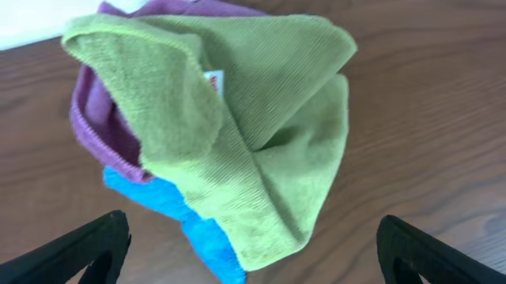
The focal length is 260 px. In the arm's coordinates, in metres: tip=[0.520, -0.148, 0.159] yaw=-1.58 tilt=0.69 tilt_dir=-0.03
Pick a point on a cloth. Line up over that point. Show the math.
Cloth: at (247, 148)
Where the gripper would land: (249, 223)
Error right in the image ~ -0.001 m
Error up in the image ~ 0.048 m
Image right, in the arm's axes = (cos(yaw), sin(yaw)) = (cos(-1.58), sin(-1.58)) = (-0.009, -1.000)
Image up, in the arm's axes = (-sin(yaw), cos(yaw)) = (1.000, -0.009)
Move = error right * image right + error up * image up = -0.001 * (-0.009, -1.000) + 0.048 * (1.000, -0.009) = (0.048, 0.001) m
Target = tip + move = (0.520, -0.148) + (0.048, 0.001) = (0.568, -0.147) m
Length of the move = sqrt(0.048**2 + 0.001**2) = 0.048 m
Lined up to begin with (within 0.02 m)? 0.048 >= 0.02, so no
